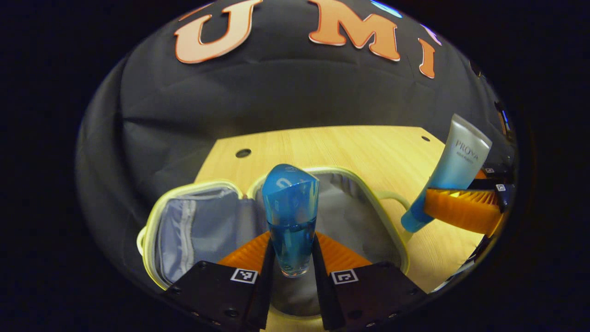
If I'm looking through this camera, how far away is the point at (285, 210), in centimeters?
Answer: 8.6 centimeters
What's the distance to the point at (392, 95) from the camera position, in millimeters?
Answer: 462 millimeters
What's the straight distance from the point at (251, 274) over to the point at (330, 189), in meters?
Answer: 0.289 meters
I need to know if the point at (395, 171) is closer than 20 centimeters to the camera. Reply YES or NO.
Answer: NO
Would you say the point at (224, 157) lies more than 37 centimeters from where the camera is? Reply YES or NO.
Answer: YES
